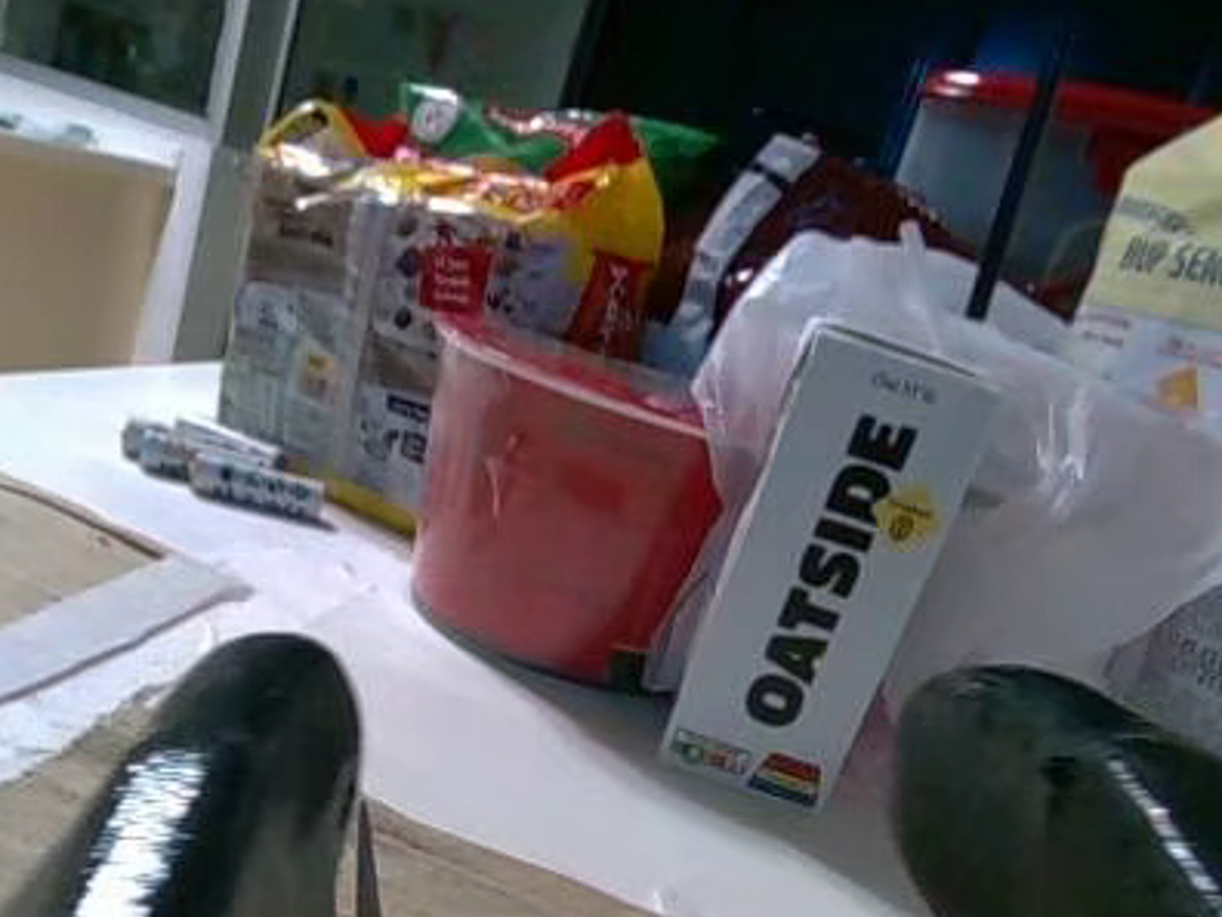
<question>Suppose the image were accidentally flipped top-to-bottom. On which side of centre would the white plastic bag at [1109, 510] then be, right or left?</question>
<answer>right</answer>
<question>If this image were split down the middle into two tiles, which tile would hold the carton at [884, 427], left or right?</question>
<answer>right</answer>
